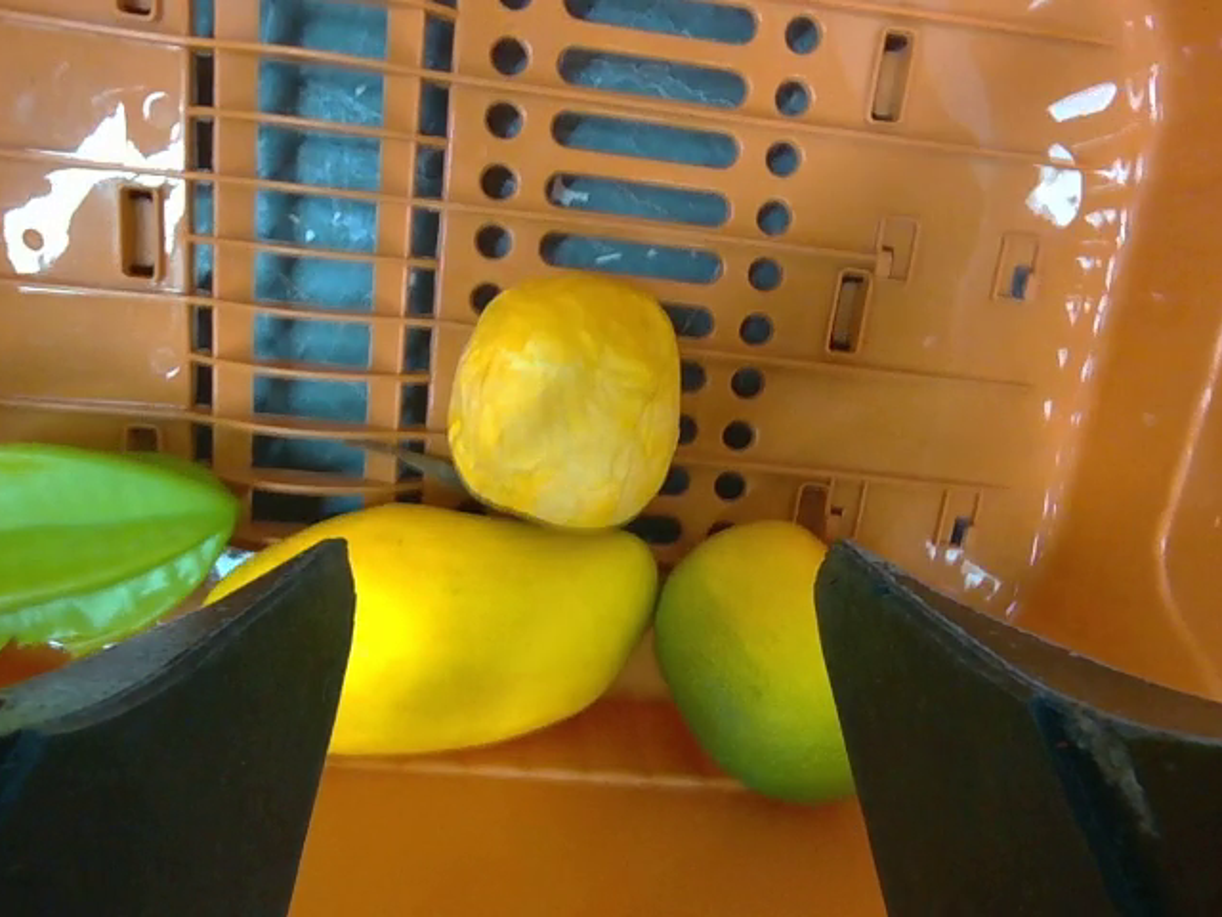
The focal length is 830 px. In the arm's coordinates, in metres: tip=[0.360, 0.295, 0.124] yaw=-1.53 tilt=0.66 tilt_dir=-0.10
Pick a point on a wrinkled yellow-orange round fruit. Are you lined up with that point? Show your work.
Wrinkled yellow-orange round fruit: pixel (566, 386)
Spot straight below the gripper: (566, 485)
Error right in the image ≈ 0.000 m
Error up in the image ≈ 0.023 m
Image right, in the arm's axes = (cos(yaw), sin(yaw)) = (cos(-1.53), sin(-1.53)) = (0.041, -0.999)
Image up, in the arm's axes = (-sin(yaw), cos(yaw)) = (0.999, 0.041)
Move = error right * image right + error up * image up = 0.000 * (0.041, -0.999) + 0.023 * (0.999, 0.041) = (0.023, 0.001) m
Target = tip + move = (0.360, 0.295) + (0.023, 0.001) = (0.383, 0.296) m
Distance to move = sqrt(0.023^2 + 0.001^2) = 0.023 m
Lined up (within 0.02 m)? 0.023 >= 0.02, so no
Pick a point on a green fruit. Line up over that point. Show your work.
Green fruit: pixel (736, 621)
Spot straight below the gripper: (566, 485)
Error right in the image ≈ 0.039 m
Error up in the image ≈ -0.032 m
Image right, in the arm's axes = (cos(yaw), sin(yaw)) = (cos(-1.53), sin(-1.53)) = (0.041, -0.999)
Image up, in the arm's axes = (-sin(yaw), cos(yaw)) = (0.999, 0.041)
Move = error right * image right + error up * image up = 0.039 * (0.041, -0.999) + (-0.032) * (0.999, 0.041) = (-0.030, -0.040) m
Target = tip + move = (0.360, 0.295) + (-0.030, -0.040) = (0.330, 0.255) m
Distance to move = sqrt((-0.030)^2 + (-0.040)^2) = 0.050 m
Lined up to begin with (within 0.02 m)? 0.050 >= 0.02, so no
